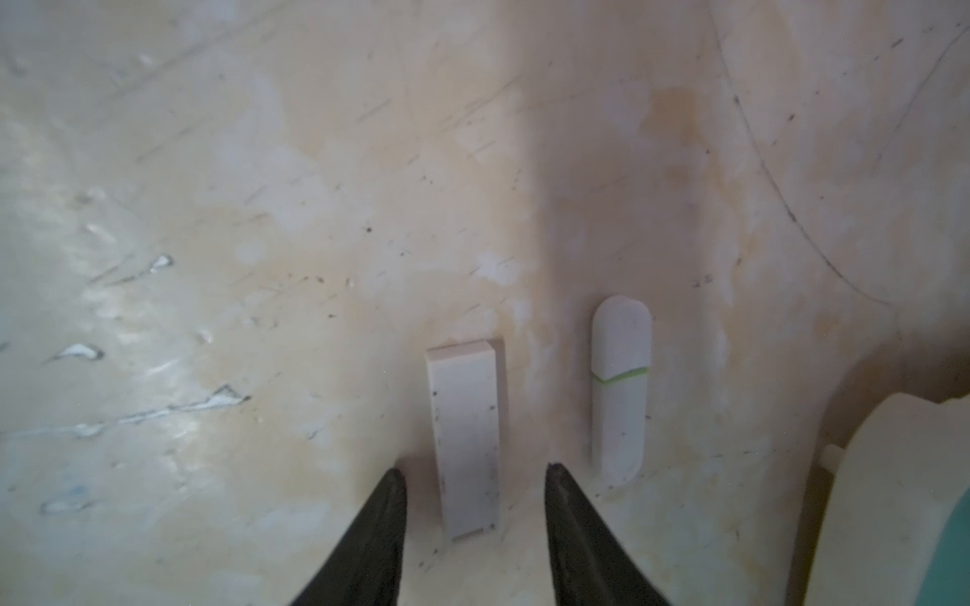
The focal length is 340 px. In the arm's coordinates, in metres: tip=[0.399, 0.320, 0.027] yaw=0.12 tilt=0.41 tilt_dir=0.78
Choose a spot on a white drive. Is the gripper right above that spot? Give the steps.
White drive: pixel (466, 415)
Spot straight below the gripper: (469, 471)
Offset right in the picture ≈ -0.003 m
Offset up in the picture ≈ 0.019 m
Picture right, in the arm's axes = (cos(yaw), sin(yaw)) = (cos(0.12), sin(0.12)) = (0.993, 0.120)
Picture up, in the arm's axes = (-sin(yaw), cos(yaw)) = (-0.120, 0.993)
Move = offset right × picture right + offset up × picture up = -0.003 × (0.993, 0.120) + 0.019 × (-0.120, 0.993) = (-0.005, 0.019) m
Goal = tip + move = (0.399, 0.320) + (-0.005, 0.019) = (0.394, 0.339) m
Length of the move = √((-0.005)² + 0.019²) = 0.01965 m
Lined up (within 0.02 m)? 0.01965 < 0.02, so yes
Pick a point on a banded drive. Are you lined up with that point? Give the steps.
Banded drive: pixel (620, 387)
Spot straight below the gripper: (469, 471)
Offset right in the picture ≈ 0.046 m
Offset up in the picture ≈ 0.021 m
Picture right, in the arm's axes = (cos(yaw), sin(yaw)) = (cos(0.12), sin(0.12)) = (0.993, 0.120)
Picture up, in the arm's axes = (-sin(yaw), cos(yaw)) = (-0.120, 0.993)
Move = offset right × picture right + offset up × picture up = 0.046 × (0.993, 0.120) + 0.021 × (-0.120, 0.993) = (0.043, 0.026) m
Goal = tip + move = (0.399, 0.320) + (0.043, 0.026) = (0.442, 0.346) m
Length of the move = √(0.043² + 0.026²) = 0.050 m
Lined up (within 0.02 m)? 0.050 ≥ 0.02, so no
